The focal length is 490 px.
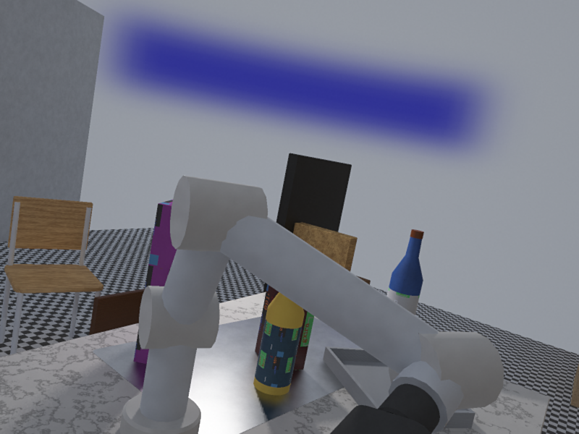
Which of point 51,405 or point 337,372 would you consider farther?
point 337,372

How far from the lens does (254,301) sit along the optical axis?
4.517 feet

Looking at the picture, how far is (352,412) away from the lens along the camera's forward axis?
1.552 feet

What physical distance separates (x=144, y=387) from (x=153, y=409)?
34 millimetres

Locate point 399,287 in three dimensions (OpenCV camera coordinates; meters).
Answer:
(0.261, 0.168, 1.166)

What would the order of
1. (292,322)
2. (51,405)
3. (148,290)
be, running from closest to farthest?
(148,290) < (51,405) < (292,322)

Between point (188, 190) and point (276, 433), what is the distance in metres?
0.437

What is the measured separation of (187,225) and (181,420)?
321mm

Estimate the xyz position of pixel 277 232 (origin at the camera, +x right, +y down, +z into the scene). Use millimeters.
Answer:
(-13, 18, 554)

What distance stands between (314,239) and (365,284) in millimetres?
2241

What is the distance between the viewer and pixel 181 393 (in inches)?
26.69

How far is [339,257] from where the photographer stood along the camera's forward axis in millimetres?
2710

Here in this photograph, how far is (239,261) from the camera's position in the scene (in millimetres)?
559

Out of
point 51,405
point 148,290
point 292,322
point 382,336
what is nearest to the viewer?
point 382,336

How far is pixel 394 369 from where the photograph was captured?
55.1cm

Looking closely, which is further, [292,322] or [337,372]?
[337,372]

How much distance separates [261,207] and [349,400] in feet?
1.687

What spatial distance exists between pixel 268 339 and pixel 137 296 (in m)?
2.037

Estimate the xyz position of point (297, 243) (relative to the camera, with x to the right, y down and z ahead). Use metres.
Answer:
(0.009, 0.030, 0.554)

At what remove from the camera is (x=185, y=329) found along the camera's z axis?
64.8 centimetres

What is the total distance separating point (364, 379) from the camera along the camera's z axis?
1004 mm

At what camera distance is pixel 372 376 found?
1025 millimetres

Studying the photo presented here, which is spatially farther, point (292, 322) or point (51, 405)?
point (292, 322)
